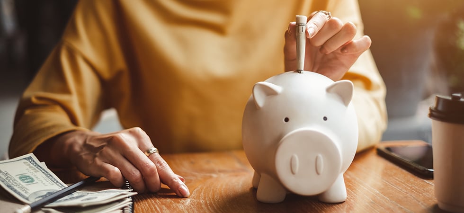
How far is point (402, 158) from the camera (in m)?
0.923
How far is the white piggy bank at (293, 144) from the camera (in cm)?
59.8
